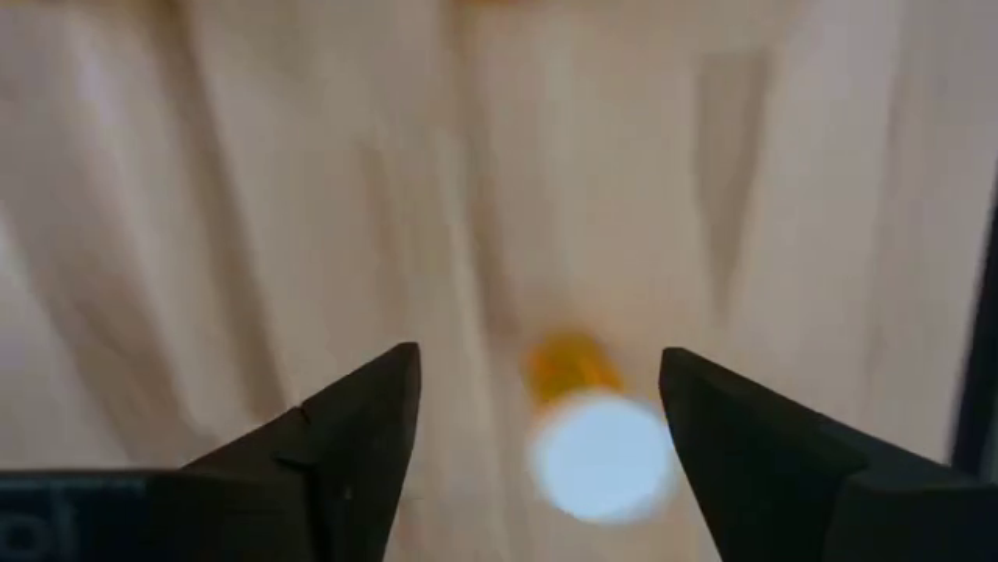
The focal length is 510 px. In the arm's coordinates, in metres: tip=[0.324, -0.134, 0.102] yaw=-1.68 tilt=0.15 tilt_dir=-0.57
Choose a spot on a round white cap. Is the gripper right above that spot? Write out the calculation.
Round white cap: pixel (601, 459)
Going straight down, the gripper lands at: (510, 277)
Offset right in the picture ≈ 0.025 m
Offset up in the picture ≈ -0.050 m
Picture right, in the arm's axes = (cos(yaw), sin(yaw)) = (cos(-1.68), sin(-1.68)) = (-0.109, -0.994)
Picture up, in the arm's axes = (-sin(yaw), cos(yaw)) = (0.994, -0.109)
Move = offset right × picture right + offset up × picture up = 0.025 × (-0.109, -0.994) + (-0.050) × (0.994, -0.109) = (-0.052, -0.019) m
Target = tip + move = (0.324, -0.134) + (-0.052, -0.019) = (0.272, -0.153) m
Length of the move = √((-0.052)² + (-0.019)²) = 0.055 m
Lined up (within 0.02 m)? 0.055 ≥ 0.02, so no
